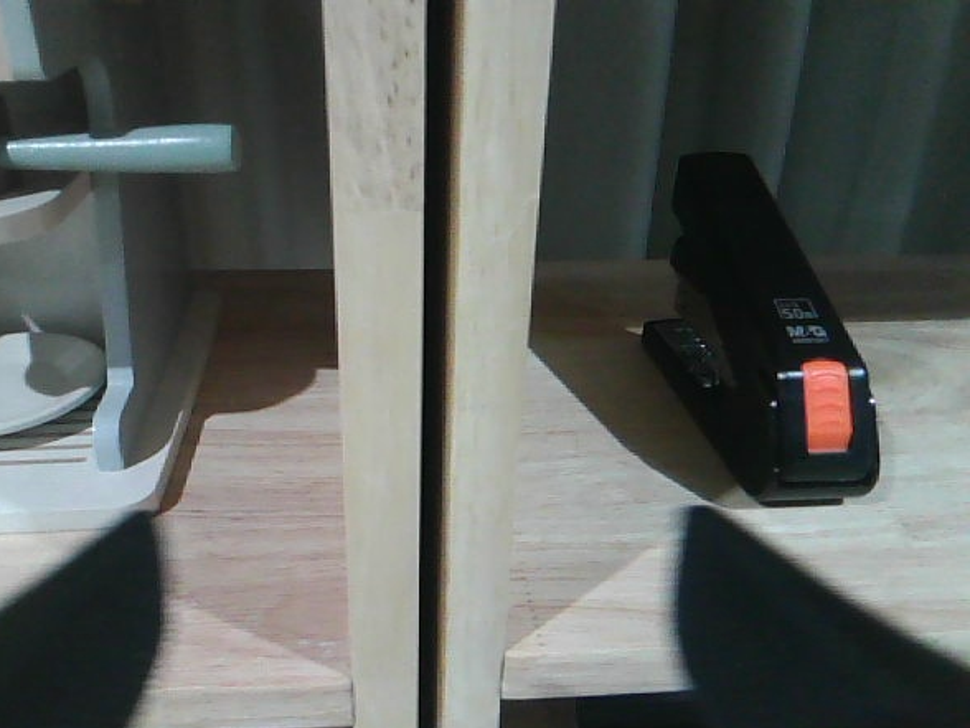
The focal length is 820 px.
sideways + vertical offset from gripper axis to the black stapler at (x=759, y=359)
123 millimeters right, 32 millimeters down
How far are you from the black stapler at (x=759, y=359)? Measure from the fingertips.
Approximately 208 millimeters
